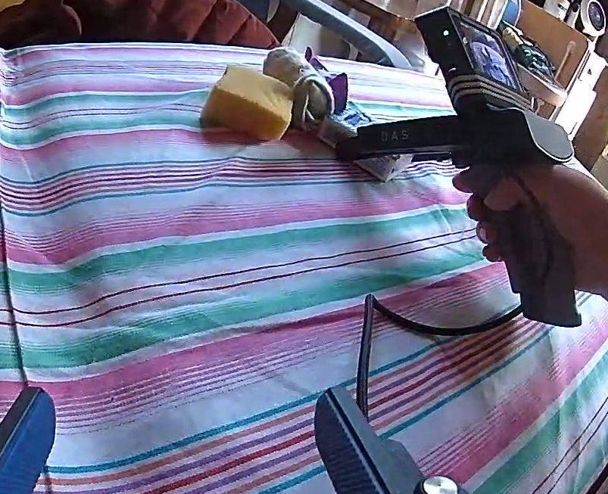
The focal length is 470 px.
[request] Can you tell me whether point x=83, y=372 or point x=254, y=326 is closer to the camera?
[reply] point x=83, y=372
[request] How far apart are point x=223, y=351 and point x=230, y=376 in real space, point to point? Use mm. A rough figure will do.
[reply] 13 millimeters
[request] how much behind point x=230, y=376 is point x=431, y=171
Use mm. A rough figure will do.
[reply] 245 millimeters
[request] Checking: how far is point x=254, y=326 from point x=202, y=30? Use mm. A rough figure will do.
[reply] 543 millimeters
[request] Which is the closer of the two, point x=202, y=30 or point x=223, y=351?
[reply] point x=223, y=351
[request] Distance of point x=276, y=345 relative to point x=83, y=372? Use mm. A rough figure will do.
[reply] 87 millimeters
